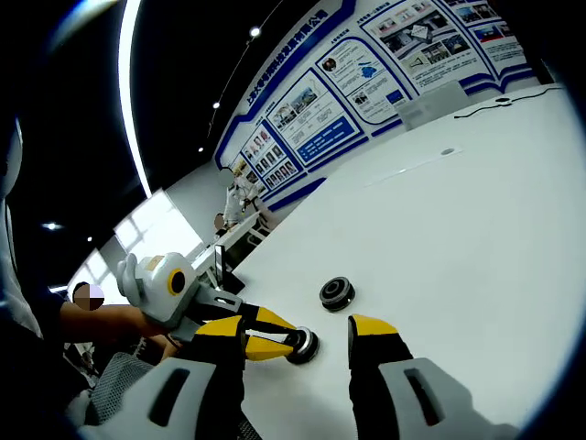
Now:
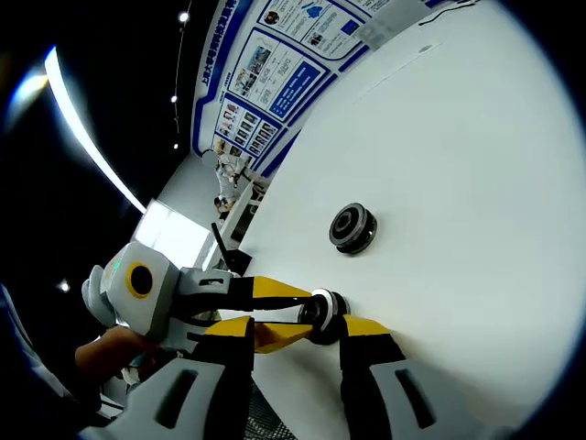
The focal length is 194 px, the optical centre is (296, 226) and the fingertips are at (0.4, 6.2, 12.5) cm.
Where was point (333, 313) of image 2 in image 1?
[308, 344]
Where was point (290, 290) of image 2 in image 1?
[282, 322]
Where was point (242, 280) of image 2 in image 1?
[249, 306]
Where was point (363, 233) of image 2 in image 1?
[343, 299]
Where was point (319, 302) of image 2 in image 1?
[300, 334]
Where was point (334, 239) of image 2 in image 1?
[322, 297]
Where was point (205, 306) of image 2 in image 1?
[216, 316]
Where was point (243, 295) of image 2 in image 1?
[248, 317]
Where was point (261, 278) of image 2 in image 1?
[263, 308]
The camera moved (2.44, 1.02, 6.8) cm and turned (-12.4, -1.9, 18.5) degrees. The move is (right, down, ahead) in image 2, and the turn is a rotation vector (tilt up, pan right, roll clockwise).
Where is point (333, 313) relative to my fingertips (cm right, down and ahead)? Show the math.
Same point in image 1: (308, 344)
Lens distortion: too large to triangulate
Depth ≈ 12.2 cm
Right of the camera ≈ 2.5 cm
Down from the camera ≈ 5.9 cm
From the fingertips = (right, down, depth) - fingertips = (2.5, 5.9, 12.2) - (0.4, 6.2, 12.5) = (2.1, -0.3, -0.3) cm
Is that point where the fingertips would close? maybe
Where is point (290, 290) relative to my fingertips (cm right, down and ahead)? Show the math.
Same point in image 1: (282, 322)
Lens distortion: too large to triangulate
Depth ≈ 14.6 cm
Right of the camera ≈ -0.5 cm
Down from the camera ≈ 5.0 cm
From the fingertips = (right, down, depth) - fingertips = (-0.5, 5.0, 14.6) - (0.4, 6.2, 12.5) = (-0.9, -1.2, 2.1) cm
Is that point where the fingertips would close? no
